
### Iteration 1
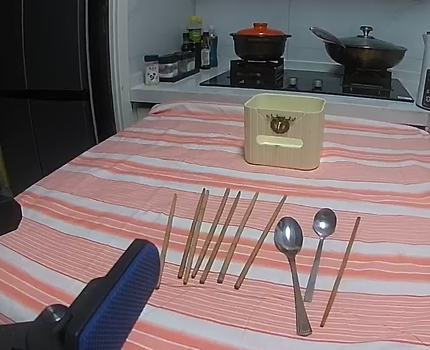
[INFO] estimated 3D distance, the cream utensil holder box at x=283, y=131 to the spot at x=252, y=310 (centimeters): 39
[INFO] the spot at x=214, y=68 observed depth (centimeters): 155
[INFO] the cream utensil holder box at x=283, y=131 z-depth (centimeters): 66

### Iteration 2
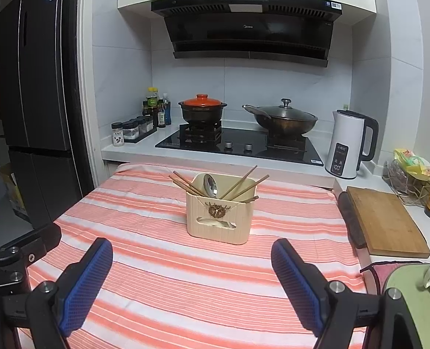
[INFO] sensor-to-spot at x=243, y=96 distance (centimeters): 130
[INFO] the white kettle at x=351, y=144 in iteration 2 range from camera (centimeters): 71
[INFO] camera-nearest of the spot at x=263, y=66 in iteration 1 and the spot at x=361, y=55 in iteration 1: spot at x=361, y=55 in iteration 1
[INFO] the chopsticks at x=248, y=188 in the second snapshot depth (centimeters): 57
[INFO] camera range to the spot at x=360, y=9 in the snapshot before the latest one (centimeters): 126
